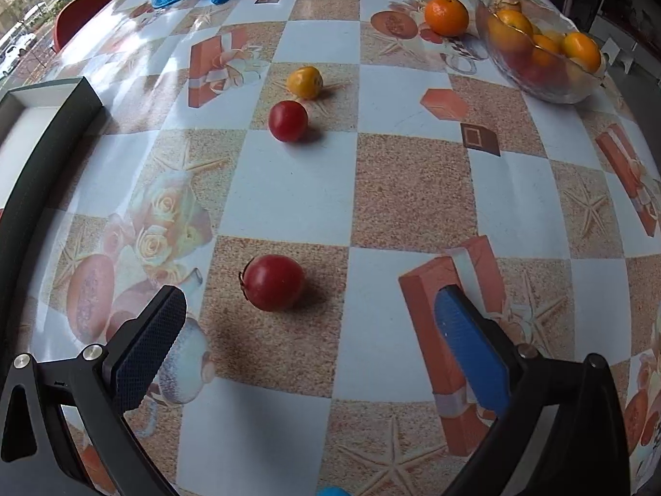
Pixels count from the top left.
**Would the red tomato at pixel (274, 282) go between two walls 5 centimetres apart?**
Yes

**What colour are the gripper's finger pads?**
The finger pads are blue.

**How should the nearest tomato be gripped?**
Gently, to avoid squashing it.

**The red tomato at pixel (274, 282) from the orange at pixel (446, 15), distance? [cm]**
23.1

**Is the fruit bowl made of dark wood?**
No, the bowl is see-through.

